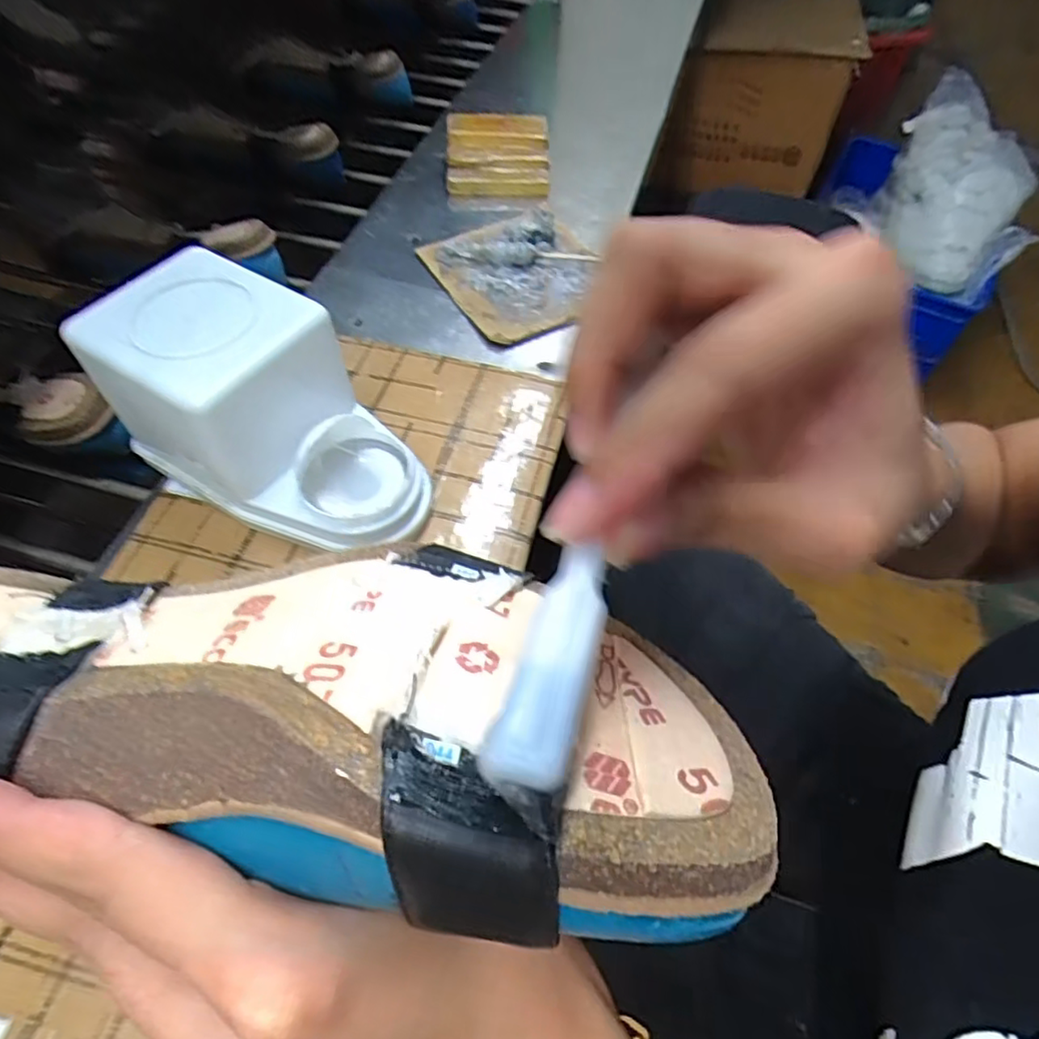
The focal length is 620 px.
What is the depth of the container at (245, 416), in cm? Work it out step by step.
Edges: (175, 253), (364, 547)
True span ≈ 20.2 cm
Span in the image = sqrt((364 - 175)^2 + (547 - 253)^2) = 350 px
Distance from the camera = focal length * true span / span in the image = 620 * 20.2 / 350 = 35.8 cm
